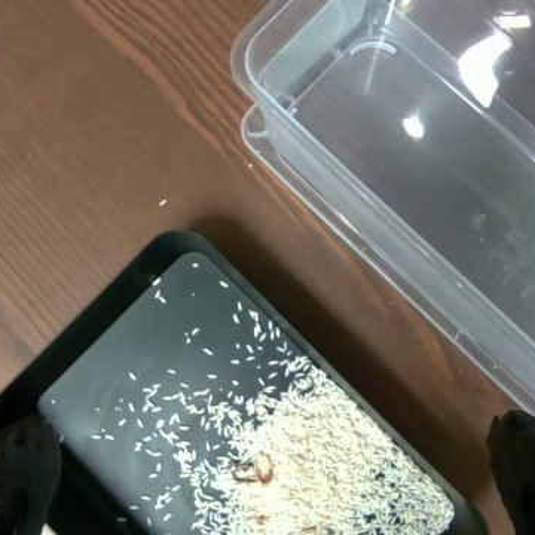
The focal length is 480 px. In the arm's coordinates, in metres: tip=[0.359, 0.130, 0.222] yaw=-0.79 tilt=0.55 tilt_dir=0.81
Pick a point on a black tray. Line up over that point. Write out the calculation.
Black tray: pixel (89, 510)
Where the gripper would land: (272, 352)
Gap right in the picture ~ -0.120 m
Gap up in the picture ~ -0.105 m
Picture right, in the arm's axes = (cos(yaw), sin(yaw)) = (cos(-0.79), sin(-0.79)) = (0.704, -0.710)
Picture up, in the arm's axes = (-sin(yaw), cos(yaw)) = (0.710, 0.704)
Move = gap right * picture right + gap up * picture up = -0.120 * (0.704, -0.710) + (-0.105) * (0.710, 0.704) = (-0.159, 0.011) m
Goal = tip + move = (0.359, 0.130) + (-0.159, 0.011) = (0.200, 0.141) m
Distance to move = sqrt((-0.159)**2 + 0.011**2) = 0.159 m
Lined up before the move (within 0.02 m)? 0.159 >= 0.02, so no
